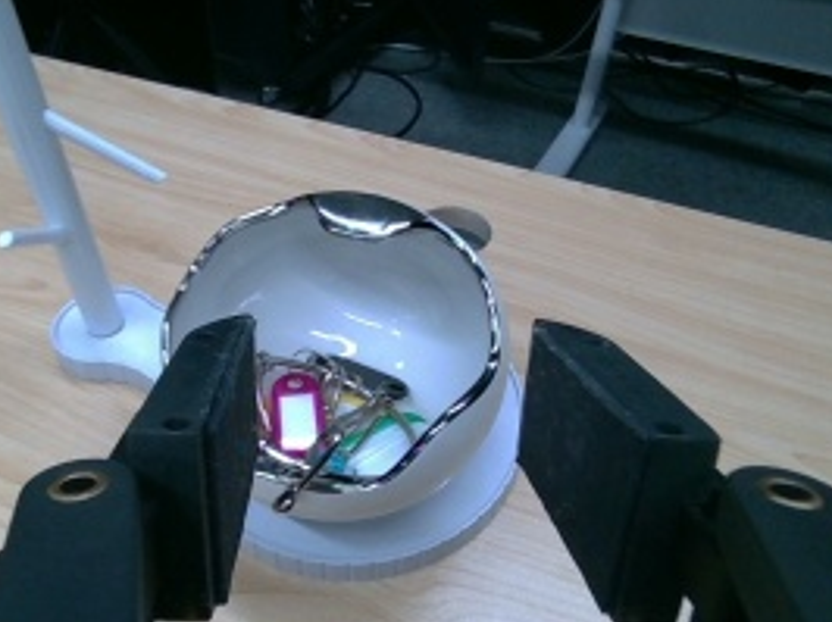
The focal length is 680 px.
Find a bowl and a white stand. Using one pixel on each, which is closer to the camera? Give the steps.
Bowl: at (358, 279), depth ≈ 30.6 cm
White stand: at (104, 326), depth ≈ 36.3 cm
Depths: 30.6 < 36.3
Answer: bowl
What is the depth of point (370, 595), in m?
0.28
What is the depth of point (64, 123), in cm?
28.2
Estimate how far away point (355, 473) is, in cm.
26.0
